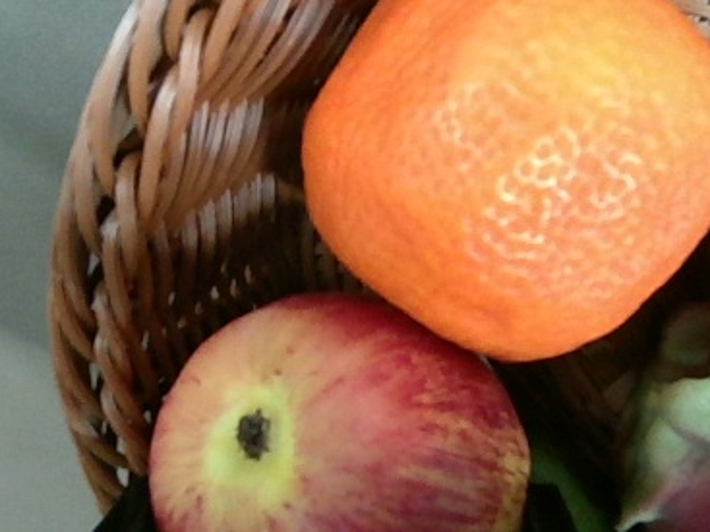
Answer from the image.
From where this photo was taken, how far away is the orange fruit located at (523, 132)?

Around 10.8cm.

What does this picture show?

It is a close-up of a woven basket holding an orange citrus fruit, a red and yellow apple, and part of a pale green and purplish item at the right edge.

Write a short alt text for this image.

Fresh fruit resting in a brown wicker basket.

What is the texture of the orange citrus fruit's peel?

Bumpy, dimpled and shiny

